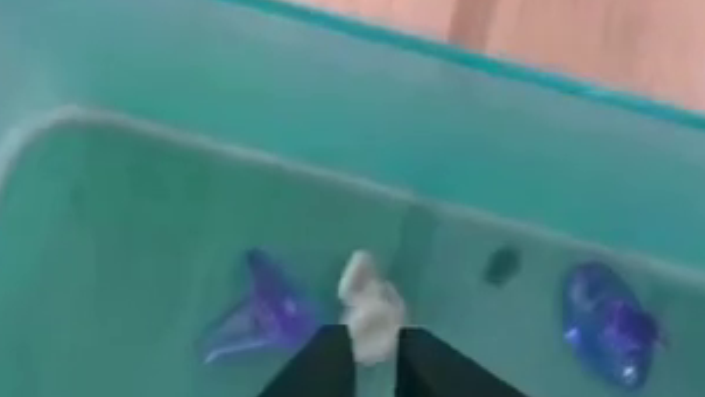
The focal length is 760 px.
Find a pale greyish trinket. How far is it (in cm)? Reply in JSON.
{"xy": [365, 302], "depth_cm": 14.2}
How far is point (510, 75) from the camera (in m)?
0.083
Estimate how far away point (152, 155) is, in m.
0.146
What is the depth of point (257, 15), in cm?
8.5
